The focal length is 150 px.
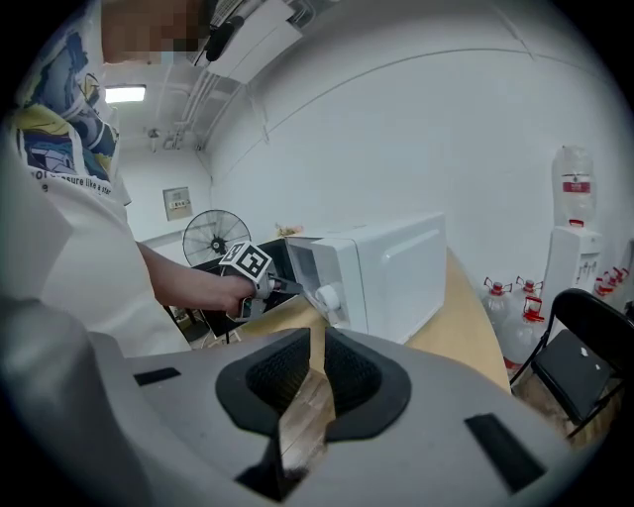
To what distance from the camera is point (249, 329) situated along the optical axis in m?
0.436

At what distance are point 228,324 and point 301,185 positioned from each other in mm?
1201

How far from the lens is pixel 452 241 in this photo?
76.2cm

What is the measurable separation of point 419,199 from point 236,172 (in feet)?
7.008

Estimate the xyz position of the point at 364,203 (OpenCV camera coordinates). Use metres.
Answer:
(0.336, -0.352, 1.024)

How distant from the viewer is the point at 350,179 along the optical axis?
3.371ft

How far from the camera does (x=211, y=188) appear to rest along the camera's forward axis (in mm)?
2281

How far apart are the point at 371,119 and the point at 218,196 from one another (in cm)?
246.9

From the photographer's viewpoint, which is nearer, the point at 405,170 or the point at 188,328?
the point at 405,170

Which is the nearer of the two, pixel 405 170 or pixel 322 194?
pixel 405 170

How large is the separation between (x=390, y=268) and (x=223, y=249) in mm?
1760

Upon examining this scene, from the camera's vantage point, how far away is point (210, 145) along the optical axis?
1.997 m

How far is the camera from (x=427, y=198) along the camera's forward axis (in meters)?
0.788

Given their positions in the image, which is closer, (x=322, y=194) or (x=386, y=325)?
(x=386, y=325)

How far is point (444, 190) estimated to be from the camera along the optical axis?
2.350 feet

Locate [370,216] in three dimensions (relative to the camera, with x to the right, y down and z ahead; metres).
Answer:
(0.383, -0.258, 1.023)

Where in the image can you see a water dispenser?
[574, 229]

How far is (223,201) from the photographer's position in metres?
2.120

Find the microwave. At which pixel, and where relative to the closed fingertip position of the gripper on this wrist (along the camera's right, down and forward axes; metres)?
(387, 266), offset (0.105, -0.033, 0.090)
